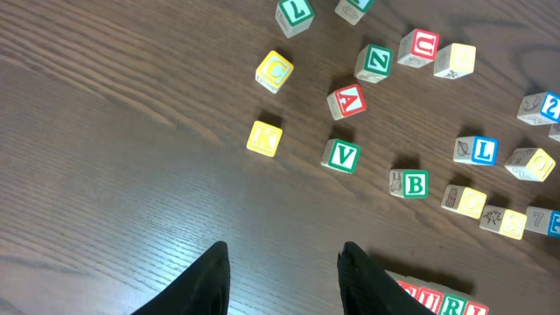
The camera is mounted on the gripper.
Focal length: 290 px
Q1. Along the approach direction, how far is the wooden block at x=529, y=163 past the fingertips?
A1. Estimated 22.3 centimeters.

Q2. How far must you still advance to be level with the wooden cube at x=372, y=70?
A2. 24.6 centimeters more.

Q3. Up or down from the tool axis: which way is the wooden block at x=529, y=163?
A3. You'd move down.

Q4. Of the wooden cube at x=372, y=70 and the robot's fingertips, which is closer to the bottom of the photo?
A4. The robot's fingertips are nearer the bottom of the photo than the wooden cube at x=372, y=70.

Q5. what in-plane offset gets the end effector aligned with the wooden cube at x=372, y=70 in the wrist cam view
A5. It needs 9.7 centimeters right and 2.2 centimeters up.

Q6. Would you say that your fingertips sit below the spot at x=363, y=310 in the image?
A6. No.

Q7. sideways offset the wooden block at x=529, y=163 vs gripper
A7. Estimate: 29.0 centimeters right.

